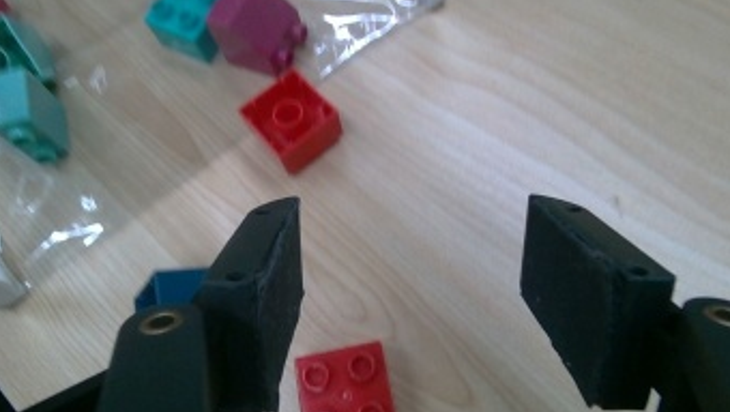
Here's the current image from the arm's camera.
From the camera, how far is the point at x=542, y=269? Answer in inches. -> The point at x=542, y=269 sits about 3.7 in away.
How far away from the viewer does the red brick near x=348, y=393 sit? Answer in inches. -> Its depth is about 6.3 in.
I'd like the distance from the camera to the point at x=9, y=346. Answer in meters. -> The point at x=9, y=346 sits about 0.196 m away.
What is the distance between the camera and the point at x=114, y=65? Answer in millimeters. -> I'd estimate 243 mm.
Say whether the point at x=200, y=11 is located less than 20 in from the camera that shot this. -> Yes.
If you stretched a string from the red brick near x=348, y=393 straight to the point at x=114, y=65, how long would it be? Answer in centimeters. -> approx 20.4 cm
